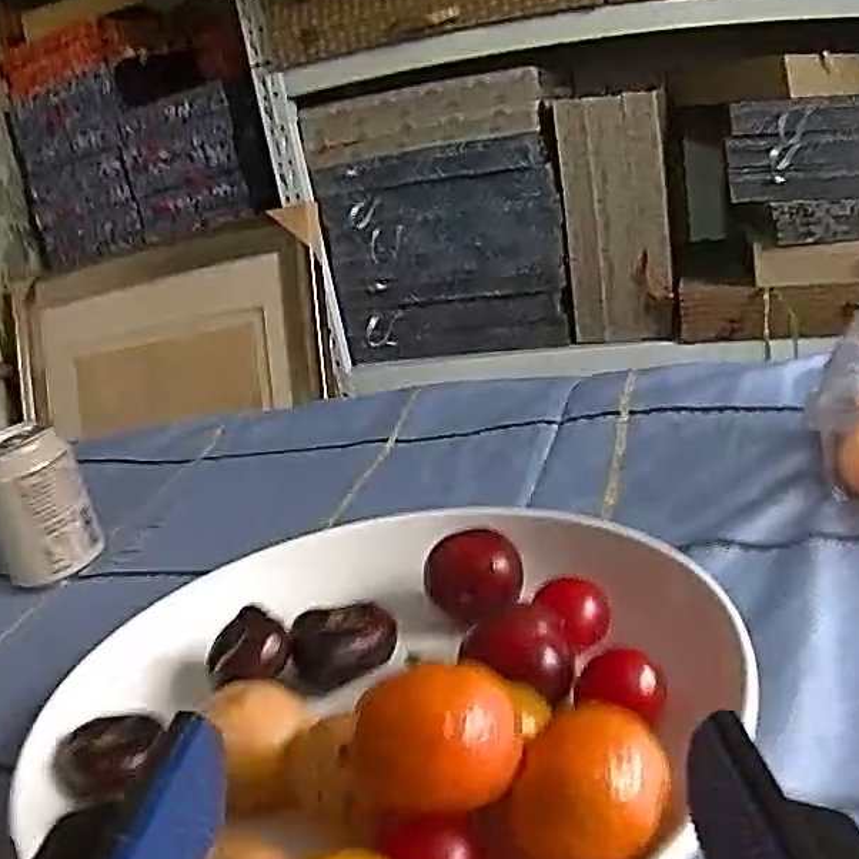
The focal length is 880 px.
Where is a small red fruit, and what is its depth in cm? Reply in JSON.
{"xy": [470, 570], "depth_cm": 34.4}
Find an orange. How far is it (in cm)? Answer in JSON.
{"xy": [590, 795], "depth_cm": 20.9}
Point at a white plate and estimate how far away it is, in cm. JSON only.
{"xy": [692, 641], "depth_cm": 29.1}
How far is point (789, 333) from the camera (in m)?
1.218
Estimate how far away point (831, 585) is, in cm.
34.3
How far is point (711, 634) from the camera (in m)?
0.285
